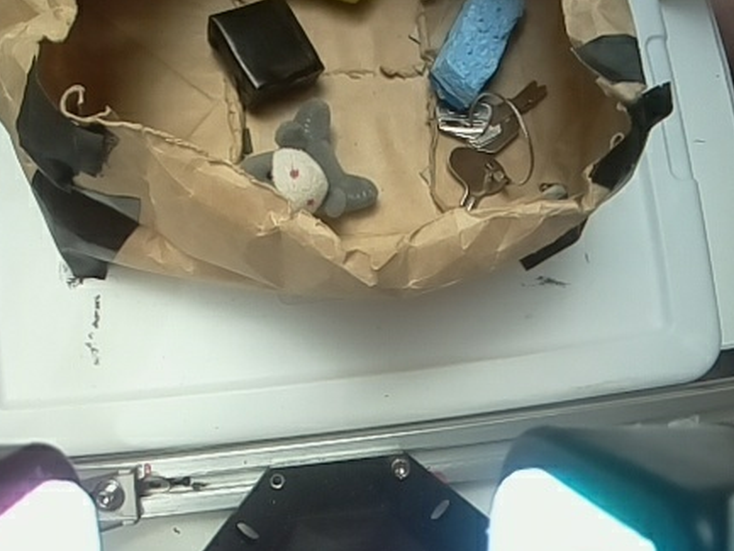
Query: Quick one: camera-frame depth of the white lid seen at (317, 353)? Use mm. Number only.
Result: 286
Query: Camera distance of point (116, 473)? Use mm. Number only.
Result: 265
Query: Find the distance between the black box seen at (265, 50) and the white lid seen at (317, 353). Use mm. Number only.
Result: 154
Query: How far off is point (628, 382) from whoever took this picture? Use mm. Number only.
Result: 307
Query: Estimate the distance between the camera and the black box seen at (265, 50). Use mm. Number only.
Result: 271
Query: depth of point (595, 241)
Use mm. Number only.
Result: 312
